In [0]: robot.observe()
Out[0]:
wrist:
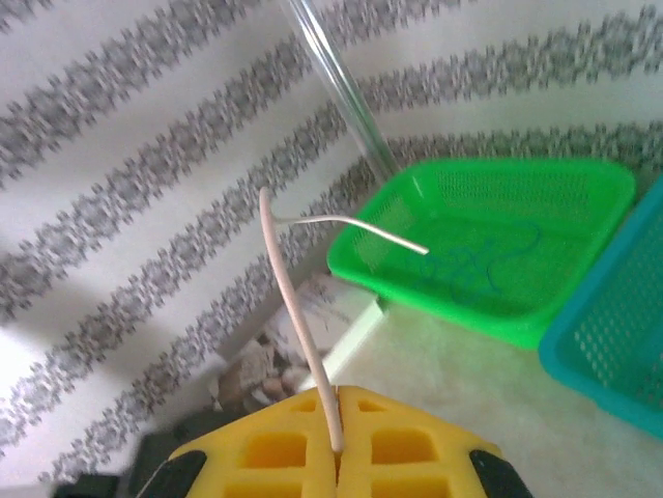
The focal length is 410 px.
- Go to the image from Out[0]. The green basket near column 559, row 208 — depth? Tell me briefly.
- 21.7 in.
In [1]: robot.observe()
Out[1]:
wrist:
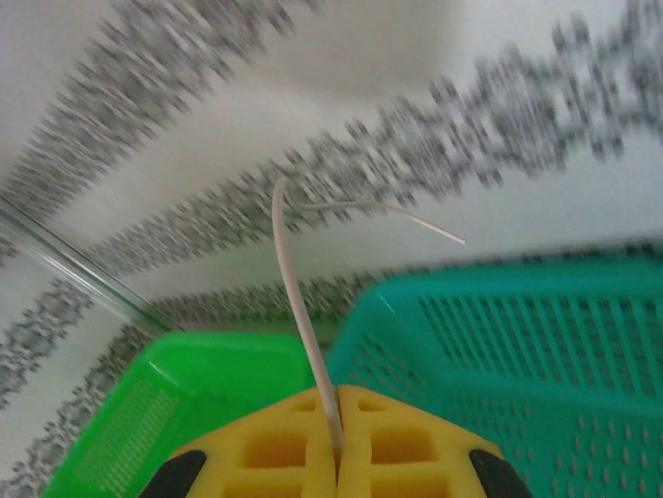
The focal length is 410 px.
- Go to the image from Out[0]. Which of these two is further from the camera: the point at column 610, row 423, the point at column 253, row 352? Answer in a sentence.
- The point at column 253, row 352 lies farther out.
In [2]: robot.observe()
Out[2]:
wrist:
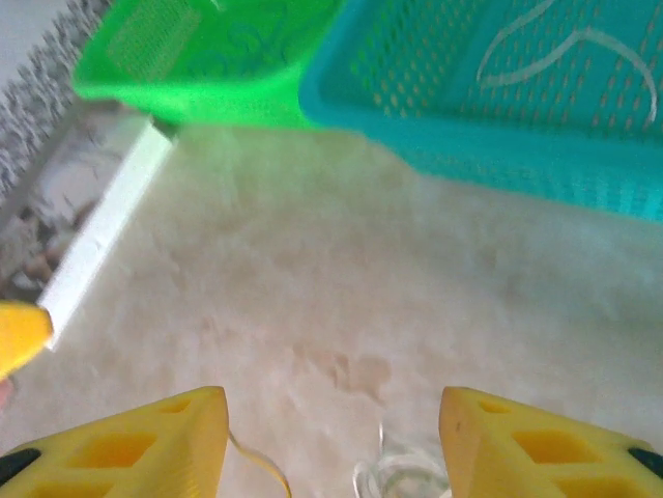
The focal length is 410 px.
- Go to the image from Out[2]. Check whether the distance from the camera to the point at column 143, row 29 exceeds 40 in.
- no
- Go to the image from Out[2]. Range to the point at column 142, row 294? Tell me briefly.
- Somewhere near 15.6 in.
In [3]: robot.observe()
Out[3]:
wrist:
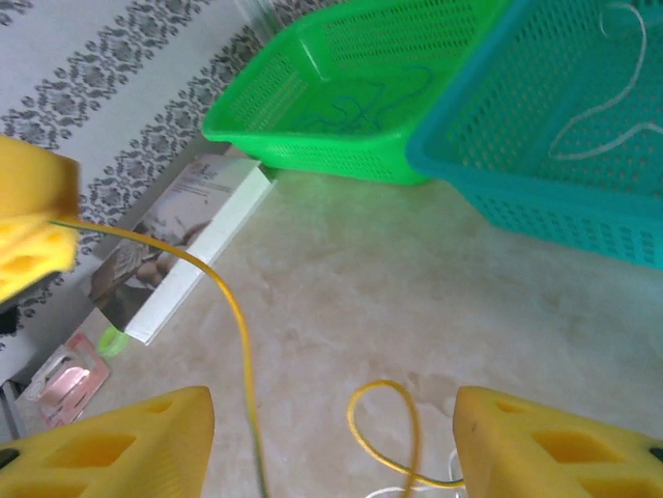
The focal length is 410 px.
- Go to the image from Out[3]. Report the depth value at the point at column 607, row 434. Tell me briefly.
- Roughly 2.7 in.
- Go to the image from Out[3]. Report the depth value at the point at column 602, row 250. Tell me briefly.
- 11.2 in, roughly.
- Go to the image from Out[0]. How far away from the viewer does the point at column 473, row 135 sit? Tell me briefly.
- Roughly 26.7 in from the viewpoint.
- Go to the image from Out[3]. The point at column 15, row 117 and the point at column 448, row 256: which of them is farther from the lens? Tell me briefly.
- The point at column 15, row 117, by depth.
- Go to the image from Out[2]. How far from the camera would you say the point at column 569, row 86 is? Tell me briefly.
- Looks like 10.8 in.
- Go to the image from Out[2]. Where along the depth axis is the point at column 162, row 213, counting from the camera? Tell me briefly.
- About 17.1 in from the camera.
